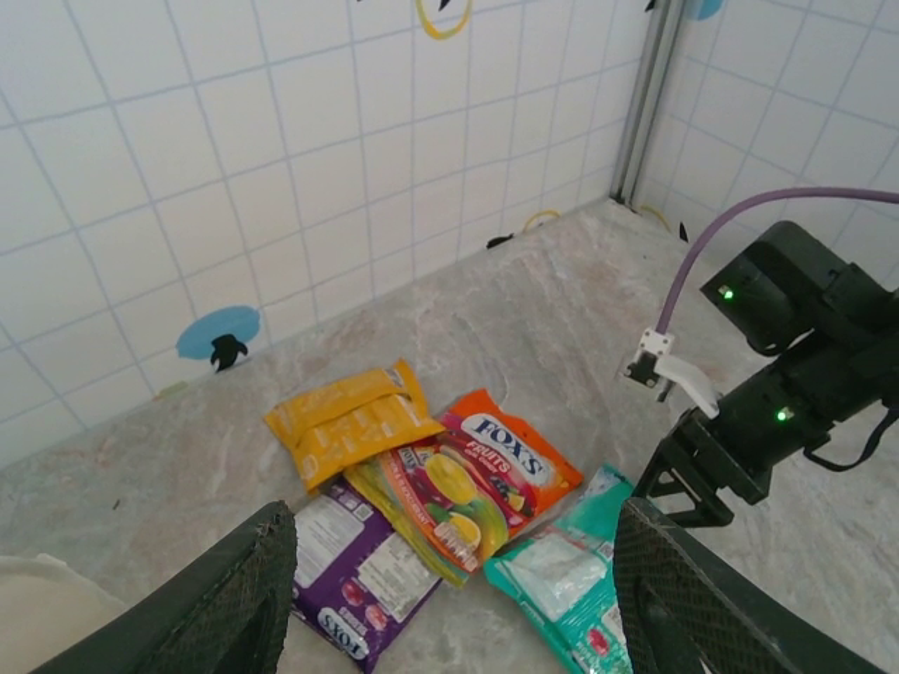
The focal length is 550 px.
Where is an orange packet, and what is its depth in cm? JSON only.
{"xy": [460, 490], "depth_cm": 44.3}
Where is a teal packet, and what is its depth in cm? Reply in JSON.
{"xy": [556, 575], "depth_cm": 40.7}
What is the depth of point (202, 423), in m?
0.537
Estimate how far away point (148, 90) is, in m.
0.415
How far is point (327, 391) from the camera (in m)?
0.535
